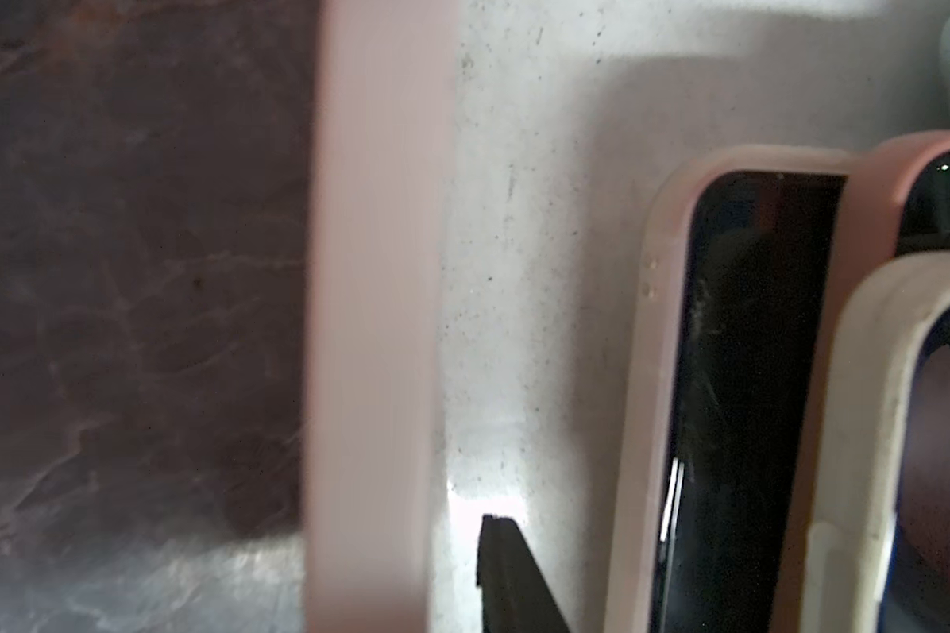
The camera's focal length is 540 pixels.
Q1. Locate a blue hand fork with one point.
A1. no blue hand fork in view

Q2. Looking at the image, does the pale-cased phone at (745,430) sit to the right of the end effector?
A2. yes

